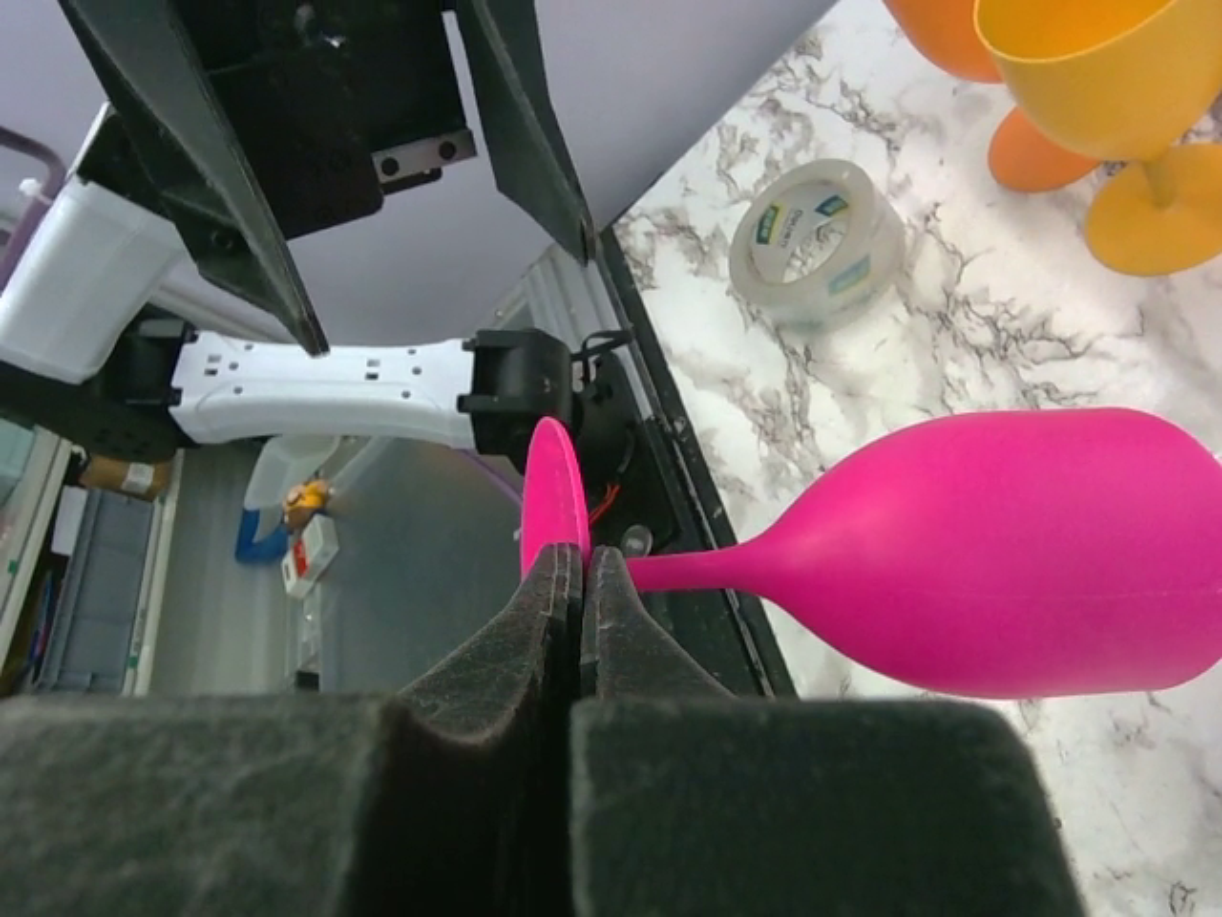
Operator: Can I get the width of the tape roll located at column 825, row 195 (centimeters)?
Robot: The tape roll located at column 825, row 195 is roughly 9.9cm across.
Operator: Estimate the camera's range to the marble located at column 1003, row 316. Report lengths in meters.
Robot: The range from the camera to the marble located at column 1003, row 316 is 0.423m.
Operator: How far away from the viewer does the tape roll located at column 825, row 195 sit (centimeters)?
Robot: From the viewpoint of this photo, the tape roll located at column 825, row 195 is 51.1cm away.
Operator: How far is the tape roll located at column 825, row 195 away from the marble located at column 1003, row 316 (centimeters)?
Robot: A straight line from the tape roll located at column 825, row 195 to the marble located at column 1003, row 316 would be 15.3cm long.
